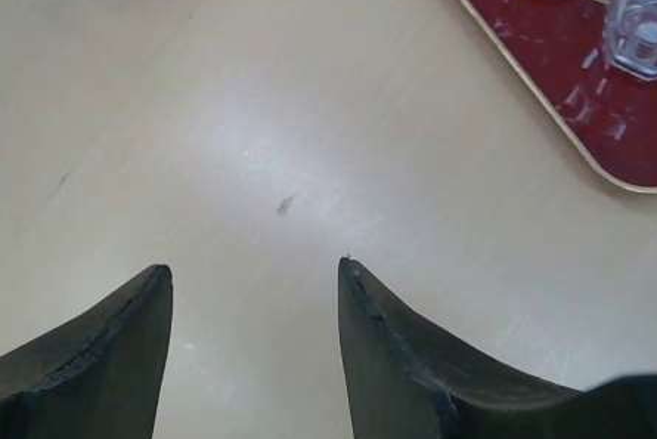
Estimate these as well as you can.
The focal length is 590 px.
**Question:** In the approach direction, what's the distance between the fingertips and the dark red rectangular tray at <653, 138> (cm)?
**Answer:** Approx. 12.3 centimeters.

**Question:** In which direction and by how much should the end effector translate sideways to align with the dark red rectangular tray at <653, 138> (cm)?
**Answer:** Right 19.1 centimeters.

